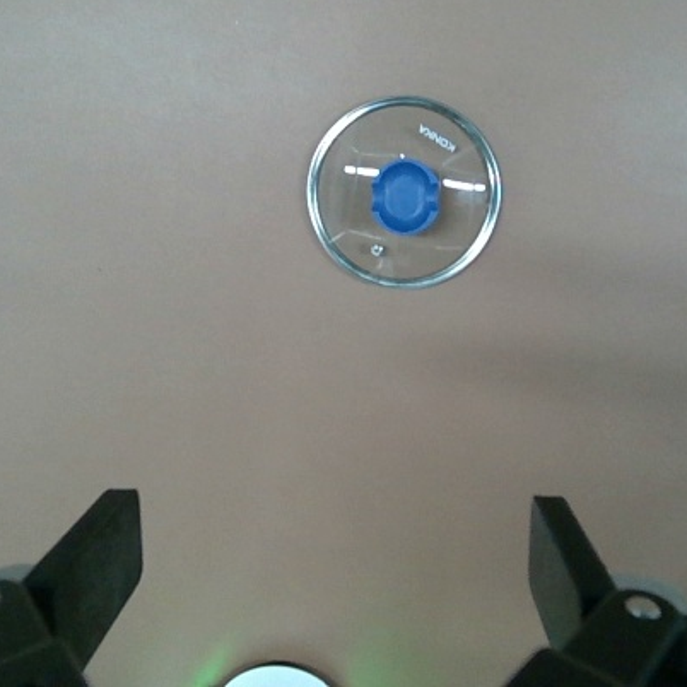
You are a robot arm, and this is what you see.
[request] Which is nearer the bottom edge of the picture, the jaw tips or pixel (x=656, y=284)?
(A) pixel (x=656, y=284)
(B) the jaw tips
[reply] B
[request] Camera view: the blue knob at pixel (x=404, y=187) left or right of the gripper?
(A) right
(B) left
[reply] A
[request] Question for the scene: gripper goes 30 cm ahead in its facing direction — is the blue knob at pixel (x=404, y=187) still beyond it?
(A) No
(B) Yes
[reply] B
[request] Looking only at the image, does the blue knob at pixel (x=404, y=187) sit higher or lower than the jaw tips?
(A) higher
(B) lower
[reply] A
